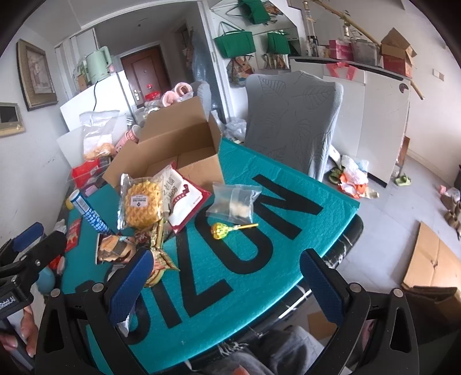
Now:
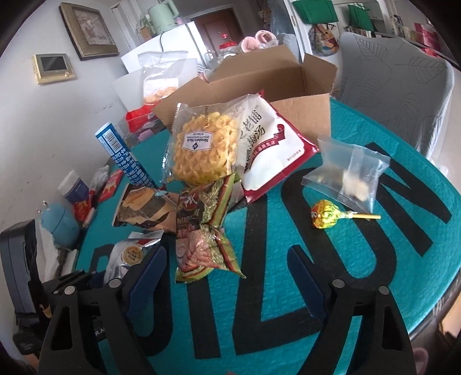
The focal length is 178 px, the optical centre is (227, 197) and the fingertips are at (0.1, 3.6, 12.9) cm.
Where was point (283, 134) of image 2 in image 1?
[188, 189]
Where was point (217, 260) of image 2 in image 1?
[163, 263]
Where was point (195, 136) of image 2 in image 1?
[137, 197]
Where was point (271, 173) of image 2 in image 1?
[185, 213]
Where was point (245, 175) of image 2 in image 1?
[170, 217]
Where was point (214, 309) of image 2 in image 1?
[170, 296]
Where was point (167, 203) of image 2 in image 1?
[128, 244]
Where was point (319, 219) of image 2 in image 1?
[215, 233]
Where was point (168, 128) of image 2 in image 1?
[115, 189]
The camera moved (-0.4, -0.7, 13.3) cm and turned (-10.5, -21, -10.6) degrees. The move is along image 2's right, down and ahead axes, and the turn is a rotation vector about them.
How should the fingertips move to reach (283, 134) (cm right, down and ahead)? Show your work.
Same point in image 1: (188, 189)
Lens distortion: too large to triangulate
Estimated depth ~ 16.5 cm
Right of the camera ~ 5.7 cm
Down from the camera ~ -6.3 cm
Offset = (right, down, depth) - fingertips = (5.7, -6.3, 16.5) - (0.1, 3.6, 12.9) = (5.6, -9.9, 3.6) cm
Between the fingers? no
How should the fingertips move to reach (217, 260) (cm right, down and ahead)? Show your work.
Same point in image 1: (163, 263)
Lens distortion: too large to triangulate
Estimated depth ~ 12.4 cm
Right of the camera ~ -0.7 cm
Down from the camera ~ 4.7 cm
Offset = (right, down, depth) - fingertips = (-0.7, 4.7, 12.4) - (0.1, 3.6, 12.9) = (-0.8, 1.1, -0.5) cm
Between the fingers? yes
